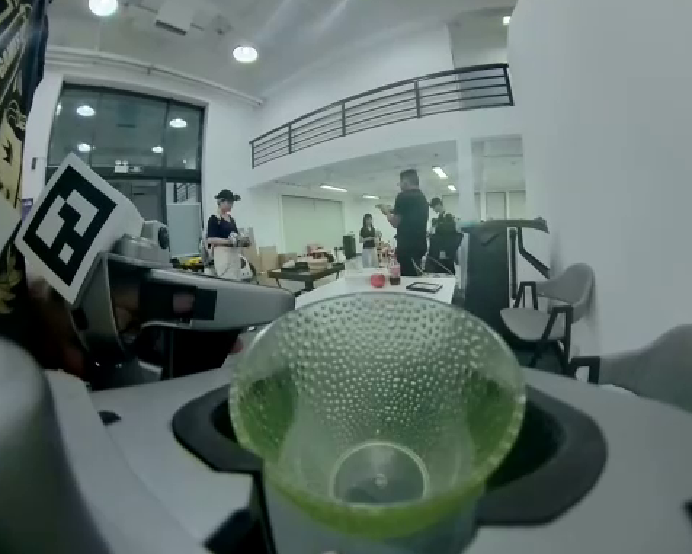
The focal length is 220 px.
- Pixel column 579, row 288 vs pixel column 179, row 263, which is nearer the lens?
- pixel column 579, row 288
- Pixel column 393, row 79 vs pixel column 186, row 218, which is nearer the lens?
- pixel column 393, row 79
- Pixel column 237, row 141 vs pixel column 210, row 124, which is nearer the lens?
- pixel column 210, row 124
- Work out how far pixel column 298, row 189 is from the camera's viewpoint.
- 22.4 feet
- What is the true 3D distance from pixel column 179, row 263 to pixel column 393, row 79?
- 20.3 feet
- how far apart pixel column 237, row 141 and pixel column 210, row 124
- 2.9 feet
